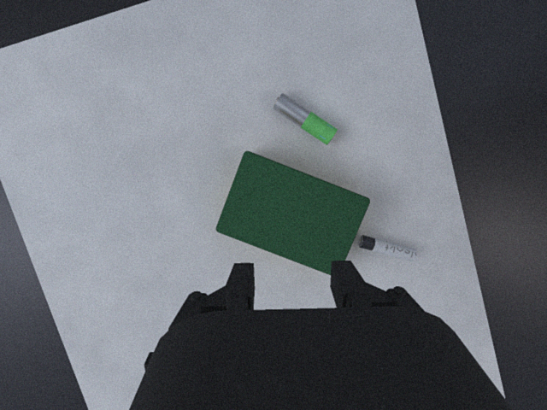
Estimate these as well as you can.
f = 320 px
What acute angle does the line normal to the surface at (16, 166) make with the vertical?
~0 deg.

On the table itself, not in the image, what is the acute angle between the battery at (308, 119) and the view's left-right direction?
~33 deg.

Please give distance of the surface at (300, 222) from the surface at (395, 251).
~82 mm.

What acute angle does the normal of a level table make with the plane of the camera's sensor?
~83 deg.

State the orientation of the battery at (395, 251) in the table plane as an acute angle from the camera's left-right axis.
~15 deg.

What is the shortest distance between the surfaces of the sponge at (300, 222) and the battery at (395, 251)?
~11 mm.

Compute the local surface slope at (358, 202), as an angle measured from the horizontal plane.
~0 deg.

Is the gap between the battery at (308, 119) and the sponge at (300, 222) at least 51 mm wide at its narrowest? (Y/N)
N.

